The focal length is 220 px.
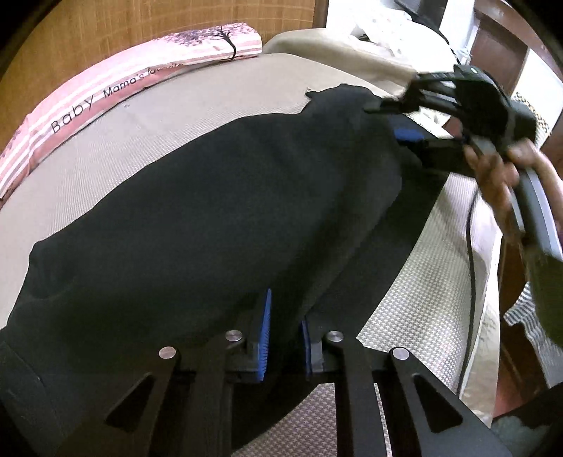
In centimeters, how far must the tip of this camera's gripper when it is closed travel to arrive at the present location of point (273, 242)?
3.3

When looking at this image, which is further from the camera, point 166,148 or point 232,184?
point 166,148

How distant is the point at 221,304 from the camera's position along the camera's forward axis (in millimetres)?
116

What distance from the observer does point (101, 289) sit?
0.106 m

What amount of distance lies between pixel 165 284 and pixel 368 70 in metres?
0.730

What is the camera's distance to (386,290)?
13.2cm

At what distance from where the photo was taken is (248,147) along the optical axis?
0.570 feet

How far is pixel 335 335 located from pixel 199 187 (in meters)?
0.136

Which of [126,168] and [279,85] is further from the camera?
[279,85]

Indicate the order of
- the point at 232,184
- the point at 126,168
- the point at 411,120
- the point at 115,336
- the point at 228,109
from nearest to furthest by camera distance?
the point at 115,336 → the point at 232,184 → the point at 126,168 → the point at 228,109 → the point at 411,120

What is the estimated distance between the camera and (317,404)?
0.313 ft

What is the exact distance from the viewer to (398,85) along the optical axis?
0.496m

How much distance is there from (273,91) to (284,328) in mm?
318

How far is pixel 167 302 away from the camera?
112 mm

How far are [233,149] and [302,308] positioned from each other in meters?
0.139

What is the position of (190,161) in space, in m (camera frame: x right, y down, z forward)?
(-0.079, -0.065, 0.165)

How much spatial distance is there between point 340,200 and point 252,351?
122 mm

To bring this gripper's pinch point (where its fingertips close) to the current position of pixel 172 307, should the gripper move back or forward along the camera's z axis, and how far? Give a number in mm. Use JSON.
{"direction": "back", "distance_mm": 19}

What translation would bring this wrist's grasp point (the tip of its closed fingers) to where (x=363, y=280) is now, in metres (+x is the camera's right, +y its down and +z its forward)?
(0.053, -0.007, 0.002)

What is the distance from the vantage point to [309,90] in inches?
11.29

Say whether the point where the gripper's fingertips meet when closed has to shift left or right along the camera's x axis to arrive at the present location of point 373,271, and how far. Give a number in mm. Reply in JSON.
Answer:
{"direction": "right", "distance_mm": 62}

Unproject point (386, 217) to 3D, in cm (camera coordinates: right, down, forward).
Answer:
(8.4, -1.7, 16.0)

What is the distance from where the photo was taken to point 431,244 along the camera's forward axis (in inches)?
6.14

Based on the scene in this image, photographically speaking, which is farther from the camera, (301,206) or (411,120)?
(411,120)

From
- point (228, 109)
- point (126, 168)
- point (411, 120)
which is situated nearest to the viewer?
point (126, 168)

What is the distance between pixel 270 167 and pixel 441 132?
365 mm

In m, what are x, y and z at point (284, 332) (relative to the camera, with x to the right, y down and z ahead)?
(0.001, 0.050, 0.108)
